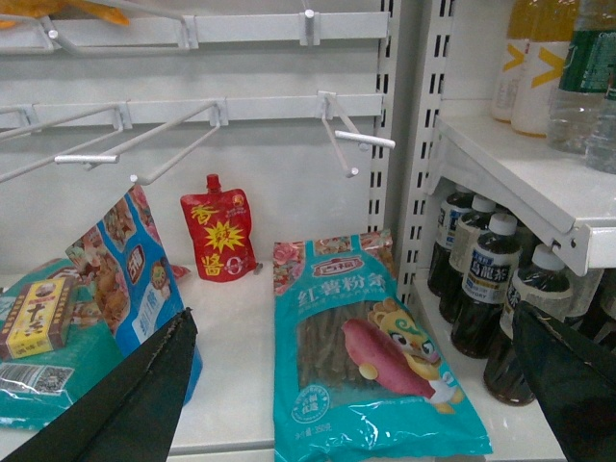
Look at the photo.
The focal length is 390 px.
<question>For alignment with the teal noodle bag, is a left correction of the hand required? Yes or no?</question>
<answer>no</answer>
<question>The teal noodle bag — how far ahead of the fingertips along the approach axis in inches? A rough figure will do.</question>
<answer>about 9 inches</answer>
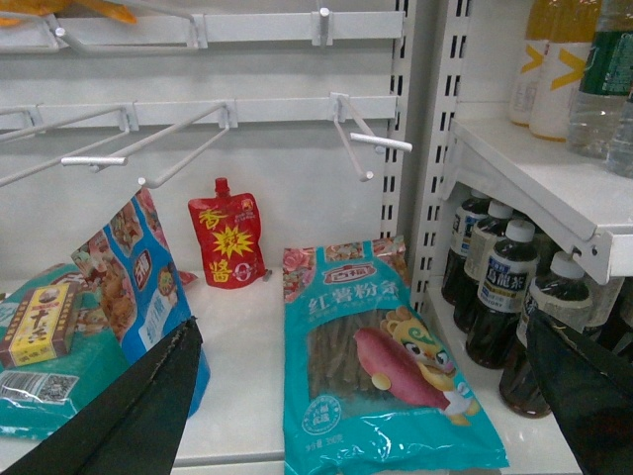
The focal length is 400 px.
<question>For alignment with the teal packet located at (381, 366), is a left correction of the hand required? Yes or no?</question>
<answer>no</answer>
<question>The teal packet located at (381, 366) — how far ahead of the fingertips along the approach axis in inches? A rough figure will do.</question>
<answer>about 9 inches</answer>
